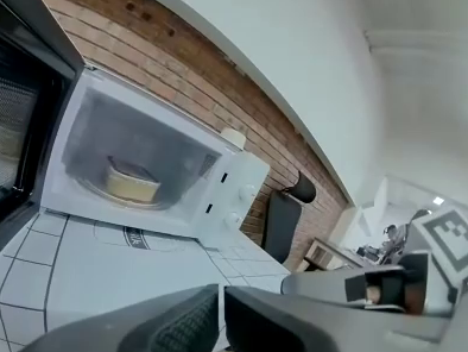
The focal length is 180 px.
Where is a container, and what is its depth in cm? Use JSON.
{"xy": [132, 178], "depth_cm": 34.7}
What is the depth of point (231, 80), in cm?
78.1
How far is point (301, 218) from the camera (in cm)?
165.8
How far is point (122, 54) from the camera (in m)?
0.52
